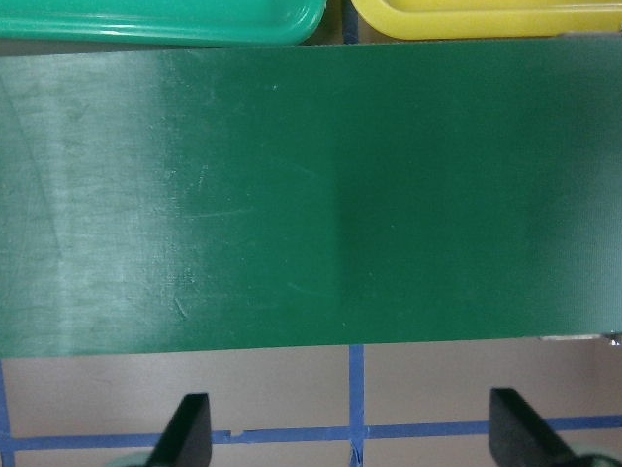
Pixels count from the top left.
deeper of the spot at (378, 194) and the spot at (533, 373): The spot at (533, 373).
Euclidean the spot at (16, 411)–the spot at (226, 312): 19.8cm.
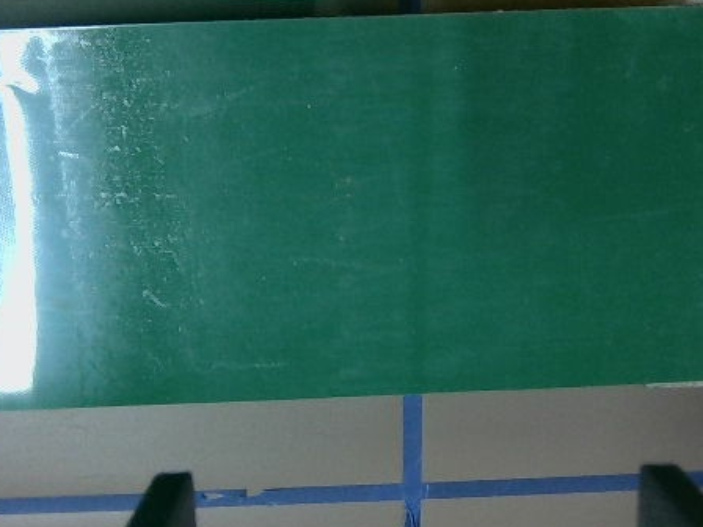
Euclidean the spot at (142, 85)–the spot at (642, 504): 21.3cm.
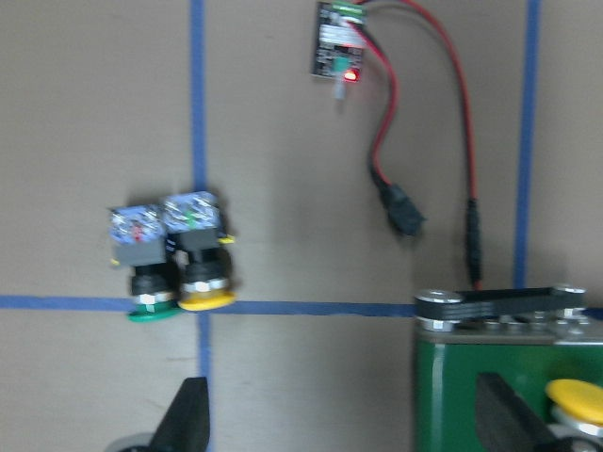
Euclidean the spot at (217, 121)–the spot at (153, 59): 6.2cm.
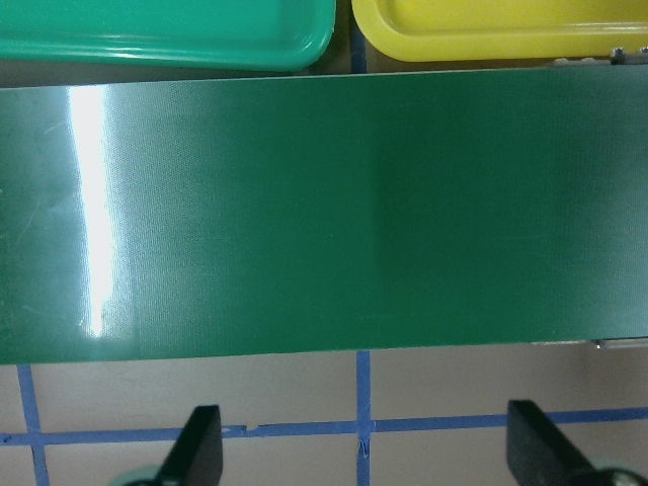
Euclidean the spot at (190, 326)–the spot at (2, 213): 11.7cm.
